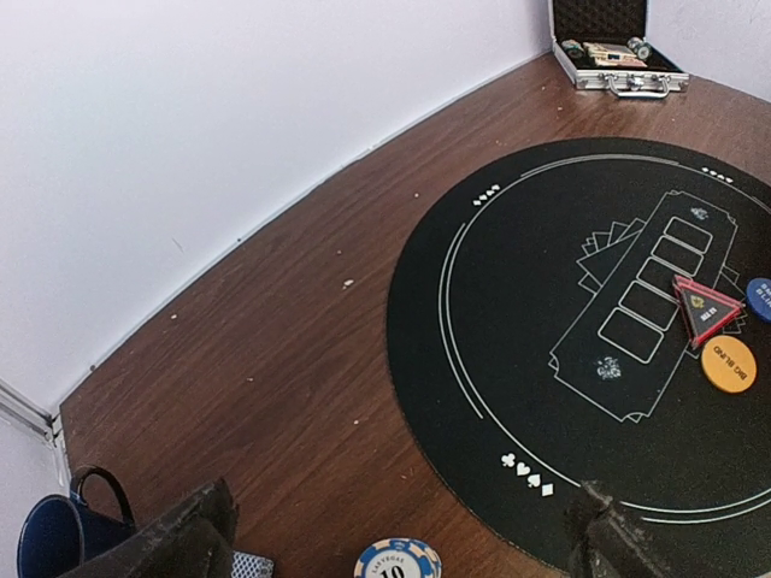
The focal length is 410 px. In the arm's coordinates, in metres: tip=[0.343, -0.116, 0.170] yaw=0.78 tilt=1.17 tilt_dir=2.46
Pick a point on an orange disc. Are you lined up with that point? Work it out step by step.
Orange disc: at (729, 366)
Spot straight below the gripper: (464, 562)
Gap right in the image ≈ 0.211 m
Gap up in the image ≈ 0.098 m
Image right, in the arm's axes = (cos(yaw), sin(yaw)) = (cos(0.78), sin(0.78)) = (0.711, 0.703)
Image up, in the arm's axes = (-sin(yaw), cos(yaw)) = (-0.703, 0.711)
Move = gap right * image right + gap up * image up = 0.211 * (0.711, 0.703) + 0.098 * (-0.703, 0.711) = (0.081, 0.218) m
Target = tip + move = (0.343, -0.116) + (0.081, 0.218) = (0.424, 0.102) m
Distance to move = sqrt(0.081^2 + 0.218^2) = 0.233 m
Lined up (within 0.02 m)? 0.233 >= 0.02, so no
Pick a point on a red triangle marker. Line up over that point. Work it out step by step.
Red triangle marker: at (711, 310)
Spot straight below the gripper: (464, 562)
Gap right in the image ≈ 0.218 m
Gap up in the image ≈ 0.149 m
Image right, in the arm's axes = (cos(yaw), sin(yaw)) = (cos(0.78), sin(0.78)) = (0.711, 0.703)
Image up, in the arm's axes = (-sin(yaw), cos(yaw)) = (-0.703, 0.711)
Move = gap right * image right + gap up * image up = 0.218 * (0.711, 0.703) + 0.149 * (-0.703, 0.711) = (0.050, 0.259) m
Target = tip + move = (0.343, -0.116) + (0.050, 0.259) = (0.393, 0.143) m
Distance to move = sqrt(0.050^2 + 0.259^2) = 0.264 m
Lined up before the move (within 0.02 m)? 0.264 >= 0.02, so no
